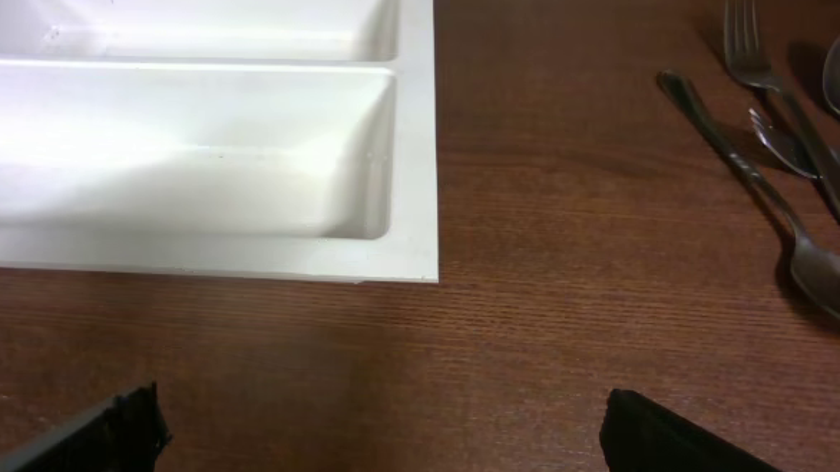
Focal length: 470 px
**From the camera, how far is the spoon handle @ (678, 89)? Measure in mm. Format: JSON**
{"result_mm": 280}

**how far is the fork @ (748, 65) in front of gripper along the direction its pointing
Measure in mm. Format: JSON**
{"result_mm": 241}

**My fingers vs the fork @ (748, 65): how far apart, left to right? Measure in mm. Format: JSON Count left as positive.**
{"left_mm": -234}

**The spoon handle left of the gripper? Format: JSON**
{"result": false}

